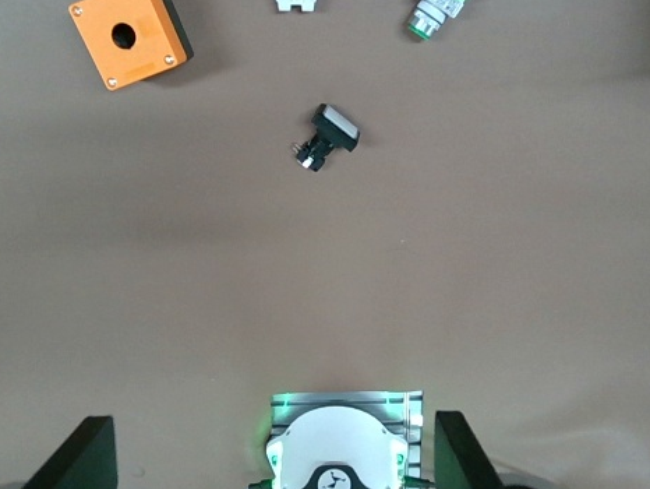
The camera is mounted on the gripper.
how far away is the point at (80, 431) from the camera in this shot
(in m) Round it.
0.14

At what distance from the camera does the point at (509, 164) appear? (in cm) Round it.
57

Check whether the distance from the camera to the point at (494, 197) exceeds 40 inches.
Nope

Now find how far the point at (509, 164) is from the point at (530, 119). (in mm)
50

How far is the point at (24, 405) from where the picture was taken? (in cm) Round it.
73

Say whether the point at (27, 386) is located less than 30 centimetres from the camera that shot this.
Nope

